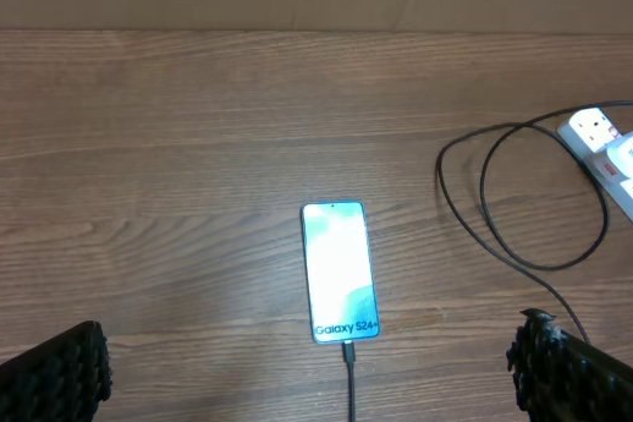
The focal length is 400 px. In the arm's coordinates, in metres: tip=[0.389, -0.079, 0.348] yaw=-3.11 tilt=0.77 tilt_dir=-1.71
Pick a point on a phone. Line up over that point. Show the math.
Phone: at (340, 280)
Going straight down, the gripper lands at: (243, 330)
Gap right in the picture ≈ 0.106 m
Gap up in the picture ≈ 0.055 m
Picture right, in the arm's axes = (cos(yaw), sin(yaw)) = (cos(-3.11), sin(-3.11)) = (-1.000, -0.032)
Picture up, in the arm's axes = (-sin(yaw), cos(yaw)) = (0.032, -1.000)
Move = gap right × picture right + gap up × picture up = 0.106 × (-1.000, -0.032) + 0.055 × (0.032, -1.000) = (-0.104, -0.058) m
New position = tip + move = (0.389, -0.079) + (-0.104, -0.058) = (0.285, -0.137) m
Distance to move = √((-0.104)² + (-0.058)²) = 0.119 m
Lined up to begin with (within 0.02 m)? 0.119 ≥ 0.02, so no
